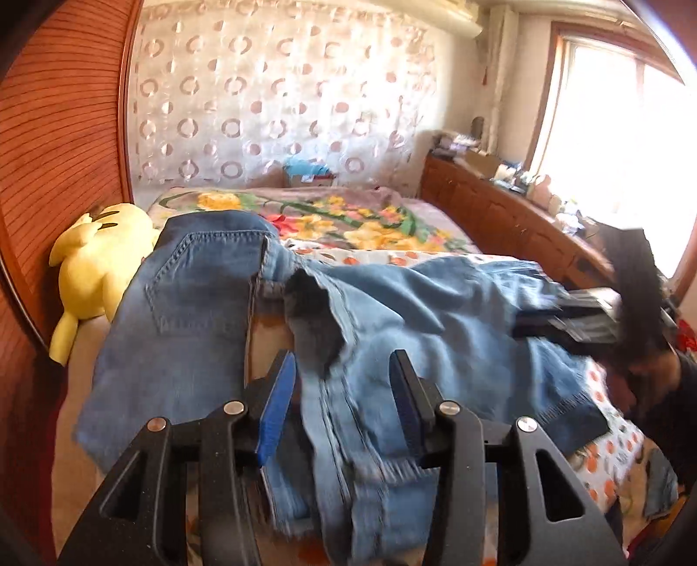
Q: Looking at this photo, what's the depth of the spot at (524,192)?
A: around 1.47 metres
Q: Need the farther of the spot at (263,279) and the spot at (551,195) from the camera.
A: the spot at (551,195)
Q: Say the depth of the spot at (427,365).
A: around 0.19 metres
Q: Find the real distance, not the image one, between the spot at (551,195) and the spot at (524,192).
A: around 0.24 metres
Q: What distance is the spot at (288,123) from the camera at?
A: around 1.58 metres
